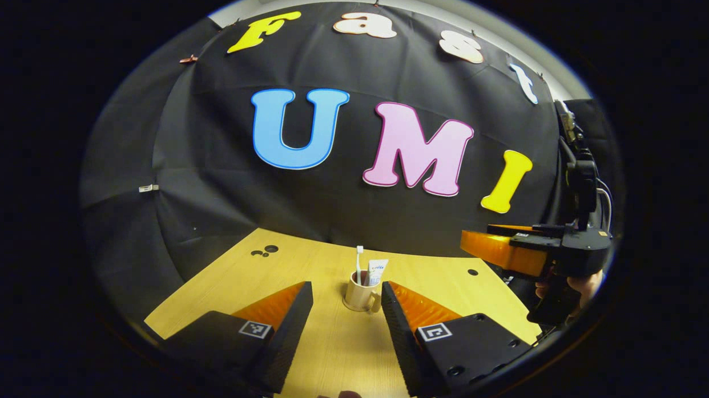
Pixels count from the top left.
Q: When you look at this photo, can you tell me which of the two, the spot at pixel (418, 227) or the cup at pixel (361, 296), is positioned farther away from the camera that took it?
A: the spot at pixel (418, 227)
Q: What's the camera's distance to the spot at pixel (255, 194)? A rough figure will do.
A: around 0.64 m
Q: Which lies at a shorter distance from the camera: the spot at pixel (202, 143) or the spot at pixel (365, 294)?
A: the spot at pixel (365, 294)
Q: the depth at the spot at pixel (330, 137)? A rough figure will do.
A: around 0.55 m
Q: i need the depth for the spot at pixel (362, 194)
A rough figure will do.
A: around 0.63 m
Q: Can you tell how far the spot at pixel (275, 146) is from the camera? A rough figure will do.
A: around 0.55 m
